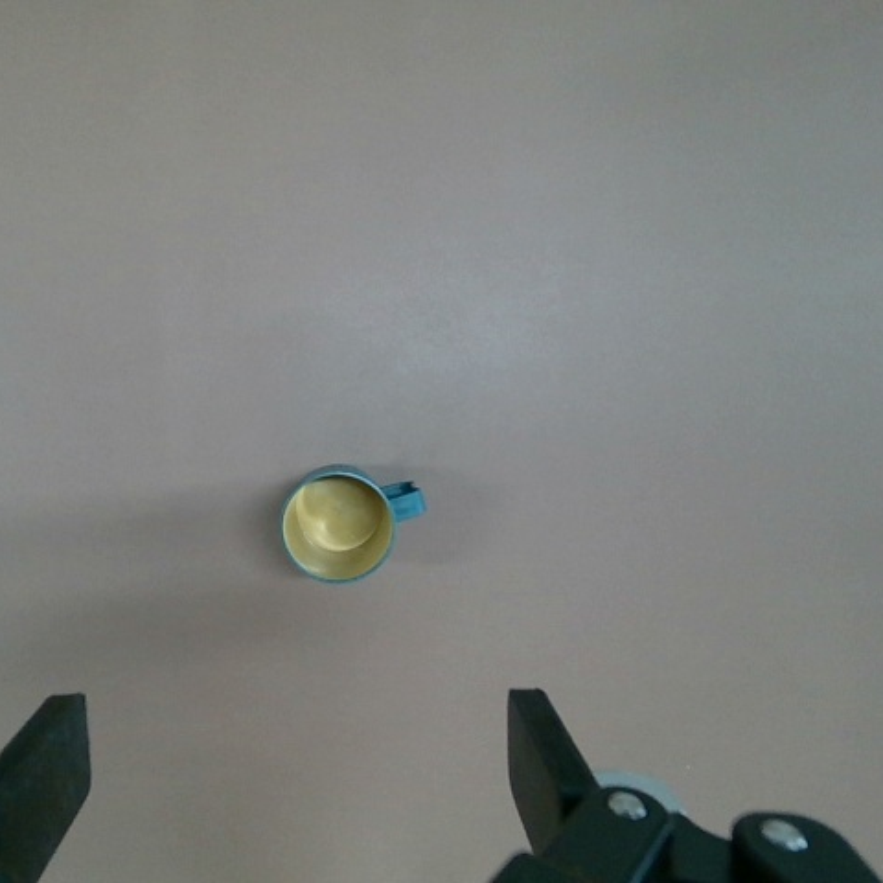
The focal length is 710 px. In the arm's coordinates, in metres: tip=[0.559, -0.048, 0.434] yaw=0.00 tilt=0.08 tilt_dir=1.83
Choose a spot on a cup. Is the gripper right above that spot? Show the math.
Cup: pixel (339, 516)
Spot straight below the gripper: (339, 496)
Offset right in the image ≈ 0.000 m
Offset up in the image ≈ -0.016 m
Image right, in the arm's axes = (cos(yaw), sin(yaw)) = (cos(0.00), sin(0.00)) = (1.000, 0.000)
Image up, in the arm's axes = (-sin(yaw), cos(yaw)) = (0.000, 1.000)
Move = offset right * image right + offset up * image up = 0.000 * (1.000, 0.000) + (-0.016) * (0.000, 1.000) = (0.000, -0.016) m
Goal = tip + move = (0.559, -0.048) + (0.000, -0.016) = (0.559, -0.064) m
Distance to move = sqrt(0.000^2 + (-0.016)^2) = 0.016 m
Lined up (within 0.02 m)? 0.016 < 0.02, so yes
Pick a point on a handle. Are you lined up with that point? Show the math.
Handle: pixel (405, 497)
Spot straight below the gripper: (339, 496)
Offset right in the image ≈ 0.053 m
Offset up in the image ≈ -0.001 m
Image right, in the arm's axes = (cos(yaw), sin(yaw)) = (cos(0.00), sin(0.00)) = (1.000, 0.000)
Image up, in the arm's axes = (-sin(yaw), cos(yaw)) = (0.000, 1.000)
Move = offset right * image right + offset up * image up = 0.053 * (1.000, 0.000) + (-0.001) * (0.000, 1.000) = (0.053, -0.001) m
Goal = tip + move = (0.559, -0.048) + (0.053, -0.001) = (0.612, -0.049) m
Distance to move = sqrt(0.053^2 + (-0.001)^2) = 0.053 m
Lined up (within 0.02 m)? 0.053 >= 0.02, so no
